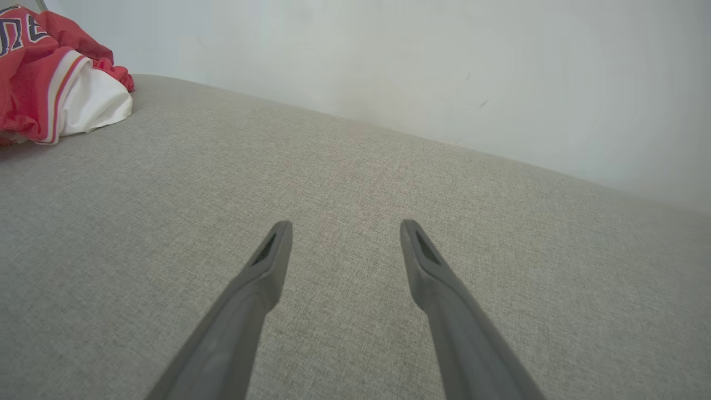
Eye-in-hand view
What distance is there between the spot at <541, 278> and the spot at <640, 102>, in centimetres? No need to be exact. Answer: Estimated: 34 cm.
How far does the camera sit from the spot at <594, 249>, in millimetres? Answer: Its depth is about 191 mm.
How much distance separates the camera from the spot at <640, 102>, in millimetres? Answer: 323 mm from the camera.
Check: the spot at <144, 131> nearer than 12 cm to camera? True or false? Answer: False
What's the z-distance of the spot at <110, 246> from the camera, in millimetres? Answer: The depth is 168 mm.
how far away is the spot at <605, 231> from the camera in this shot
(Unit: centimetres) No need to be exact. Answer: Depth: 21 cm.
